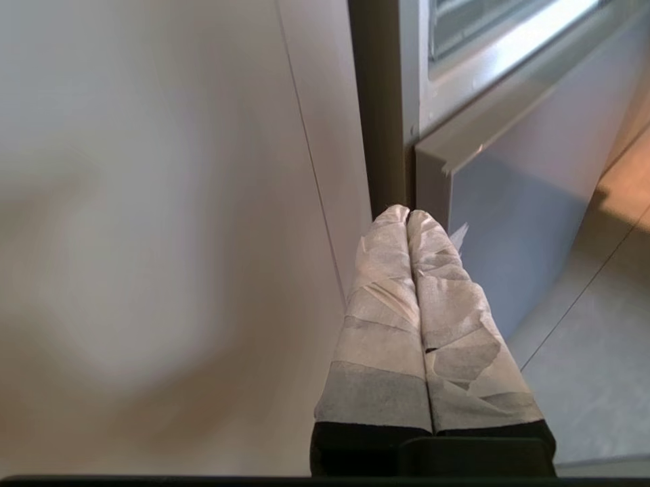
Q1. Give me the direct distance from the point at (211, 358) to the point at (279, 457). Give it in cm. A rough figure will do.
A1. Roughly 31cm.

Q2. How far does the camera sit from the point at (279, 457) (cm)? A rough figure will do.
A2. Roughly 66cm.

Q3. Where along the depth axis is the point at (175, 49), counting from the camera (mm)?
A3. Roughly 268mm.

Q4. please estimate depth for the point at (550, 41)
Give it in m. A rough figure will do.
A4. Roughly 0.56m.

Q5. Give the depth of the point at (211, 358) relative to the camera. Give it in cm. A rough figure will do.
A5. Roughly 43cm.

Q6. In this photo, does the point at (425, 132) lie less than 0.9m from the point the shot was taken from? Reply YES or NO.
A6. YES.

